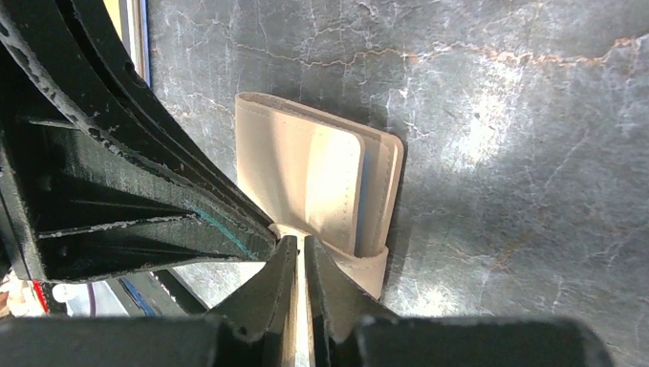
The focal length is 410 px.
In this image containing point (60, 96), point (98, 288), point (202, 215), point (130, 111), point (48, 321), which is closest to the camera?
point (48, 321)

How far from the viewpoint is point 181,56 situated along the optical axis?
0.226 metres

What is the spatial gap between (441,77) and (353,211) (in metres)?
0.051

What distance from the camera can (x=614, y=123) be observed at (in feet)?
0.312

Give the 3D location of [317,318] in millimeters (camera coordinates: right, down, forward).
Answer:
(-1, 25, 75)

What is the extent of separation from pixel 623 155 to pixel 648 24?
0.027 metres

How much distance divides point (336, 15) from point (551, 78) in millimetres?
72

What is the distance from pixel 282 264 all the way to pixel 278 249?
1.5cm

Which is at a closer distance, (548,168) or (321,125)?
(548,168)

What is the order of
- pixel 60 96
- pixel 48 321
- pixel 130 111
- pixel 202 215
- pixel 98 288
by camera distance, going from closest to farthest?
pixel 48 321
pixel 60 96
pixel 130 111
pixel 202 215
pixel 98 288

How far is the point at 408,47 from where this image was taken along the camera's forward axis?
12.6 centimetres

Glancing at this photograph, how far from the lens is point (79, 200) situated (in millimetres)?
131

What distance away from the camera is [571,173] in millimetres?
104

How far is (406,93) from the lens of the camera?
5.16 inches

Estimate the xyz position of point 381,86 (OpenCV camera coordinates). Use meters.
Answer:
(0.019, -0.032, 0.137)

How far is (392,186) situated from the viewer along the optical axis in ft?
0.457

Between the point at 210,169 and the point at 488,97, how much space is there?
90 mm

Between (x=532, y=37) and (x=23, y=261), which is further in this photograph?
(x=23, y=261)

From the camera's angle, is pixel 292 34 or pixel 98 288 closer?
pixel 292 34

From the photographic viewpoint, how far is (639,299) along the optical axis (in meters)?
0.100

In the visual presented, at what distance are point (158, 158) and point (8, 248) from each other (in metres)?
0.055

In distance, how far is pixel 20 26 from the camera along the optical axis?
85 mm

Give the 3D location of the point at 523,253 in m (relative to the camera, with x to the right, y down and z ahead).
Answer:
(0.056, 0.020, 0.118)
